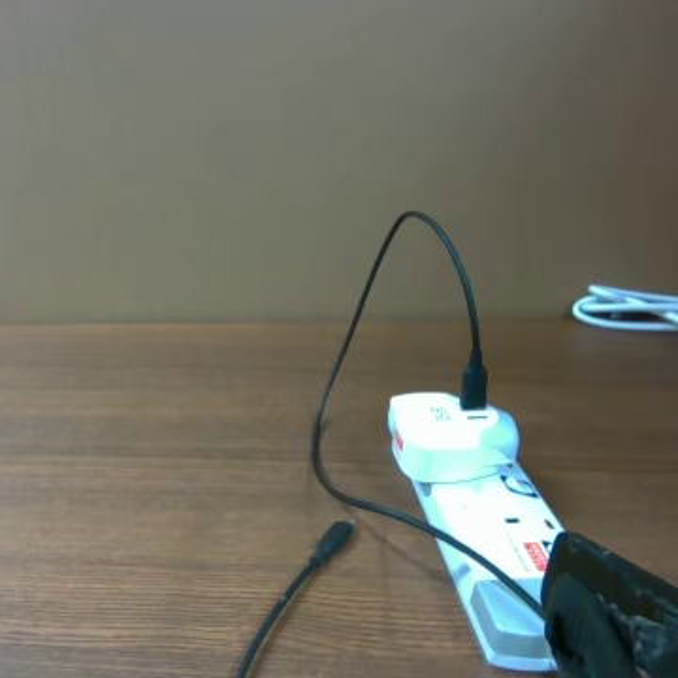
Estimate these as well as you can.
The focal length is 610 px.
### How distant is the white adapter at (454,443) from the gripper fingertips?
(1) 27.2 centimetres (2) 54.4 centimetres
1

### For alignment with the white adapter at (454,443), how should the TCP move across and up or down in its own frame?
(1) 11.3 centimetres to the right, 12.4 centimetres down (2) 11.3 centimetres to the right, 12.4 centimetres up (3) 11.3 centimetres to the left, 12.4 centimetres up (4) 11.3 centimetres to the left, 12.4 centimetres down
1

